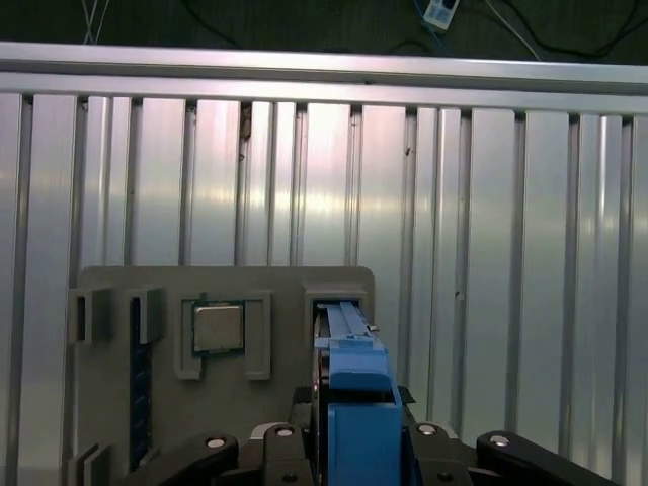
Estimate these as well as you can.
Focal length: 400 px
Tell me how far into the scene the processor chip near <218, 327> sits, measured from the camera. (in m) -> 0.271
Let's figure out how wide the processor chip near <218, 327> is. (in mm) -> 32
